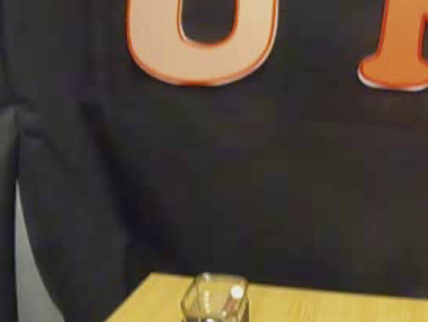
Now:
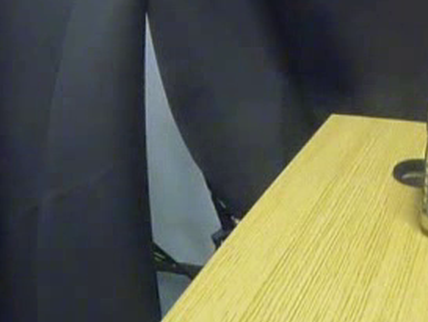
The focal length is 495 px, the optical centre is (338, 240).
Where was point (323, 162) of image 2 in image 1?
[130, 313]
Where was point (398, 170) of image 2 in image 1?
[183, 320]
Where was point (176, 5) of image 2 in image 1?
[39, 174]
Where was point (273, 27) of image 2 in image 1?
[111, 196]
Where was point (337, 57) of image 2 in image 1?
[160, 221]
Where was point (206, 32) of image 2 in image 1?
[60, 198]
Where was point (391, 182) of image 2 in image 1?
out of view
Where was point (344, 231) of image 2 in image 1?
out of view
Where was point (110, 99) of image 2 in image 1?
out of view
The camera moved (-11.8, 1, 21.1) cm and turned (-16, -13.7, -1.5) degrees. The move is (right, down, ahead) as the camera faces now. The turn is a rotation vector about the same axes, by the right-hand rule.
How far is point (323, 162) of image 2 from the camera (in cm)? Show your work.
In image 1: (130, 313)
Lens distortion: too large to triangulate
Depth ≈ 51.0 cm
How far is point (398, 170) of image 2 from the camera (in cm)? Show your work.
In image 1: (183, 320)
Lens distortion: too large to triangulate
Depth ≈ 49.1 cm
